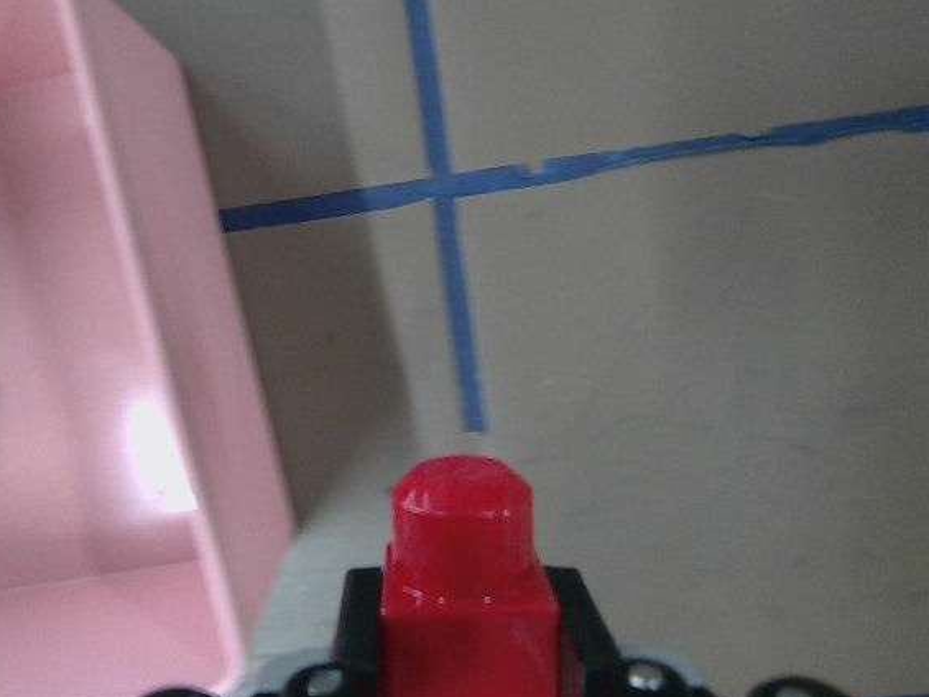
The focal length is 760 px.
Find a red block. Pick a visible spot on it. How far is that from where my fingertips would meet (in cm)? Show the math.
Where the fingertips would meet: pixel (462, 613), depth ≈ 16.0 cm
Red block: pixel (471, 610), depth ≈ 13.2 cm
Forward = object depth - fingertip depth = 13.2 - 16.0 = -2.8 cm
Right of the fingertips ≈ -0.1 cm
Down from the fingertips ≈ -1.1 cm
Straight-line distance = sqrt(forward^2 + right^2 + down^2) = sqrt((-2.8)^2 + (-0.1)^2 + (-1.1)^2) = 3.0 cm
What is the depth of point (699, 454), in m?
0.315
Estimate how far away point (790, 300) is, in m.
0.302
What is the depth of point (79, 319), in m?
0.339
